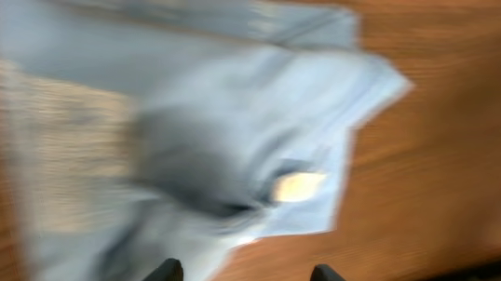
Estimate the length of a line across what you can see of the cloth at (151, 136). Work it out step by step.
Real size ≈ 30.0 cm
Edges: (10, 162), (403, 90)
Apparent size = √((403 - 10)² + (162 - 90)²) = 400 px
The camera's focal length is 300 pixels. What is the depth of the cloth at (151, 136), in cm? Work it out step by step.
Depth = focal length × real size / apparent size = 300 × 30.0 / 400 = 22.5 cm
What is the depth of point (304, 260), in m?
0.31
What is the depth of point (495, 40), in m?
0.25
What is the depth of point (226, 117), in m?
0.22
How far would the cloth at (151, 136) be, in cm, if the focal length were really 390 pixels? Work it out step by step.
Depth = focal length × real size / apparent size = 390 × 30.0 / 400 = 29.2 cm
